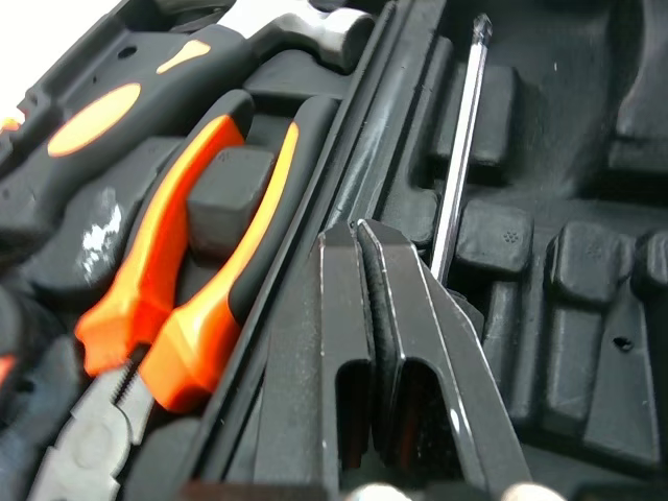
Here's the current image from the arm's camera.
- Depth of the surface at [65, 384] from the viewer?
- 10.8 centimetres
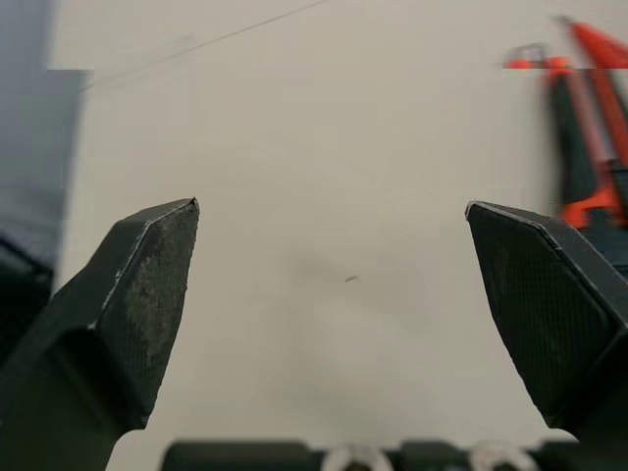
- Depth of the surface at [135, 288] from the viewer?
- 6.3 centimetres
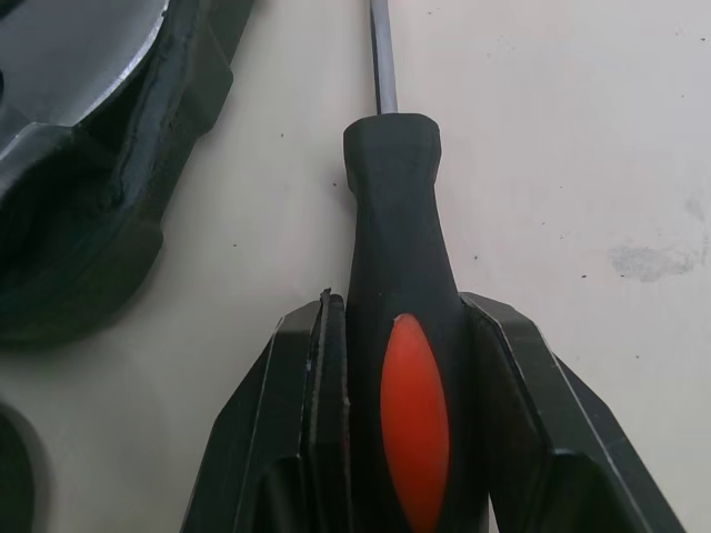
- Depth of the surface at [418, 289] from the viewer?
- 8.3 centimetres
